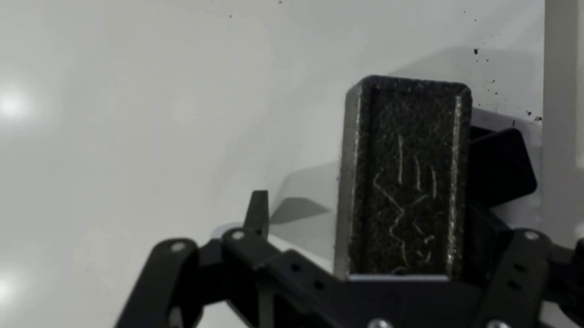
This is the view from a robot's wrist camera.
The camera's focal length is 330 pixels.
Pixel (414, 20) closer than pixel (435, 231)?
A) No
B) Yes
A

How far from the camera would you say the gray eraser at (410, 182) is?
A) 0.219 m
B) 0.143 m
B

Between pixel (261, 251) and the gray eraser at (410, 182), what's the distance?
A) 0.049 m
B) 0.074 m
B

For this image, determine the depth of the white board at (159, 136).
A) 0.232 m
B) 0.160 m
B

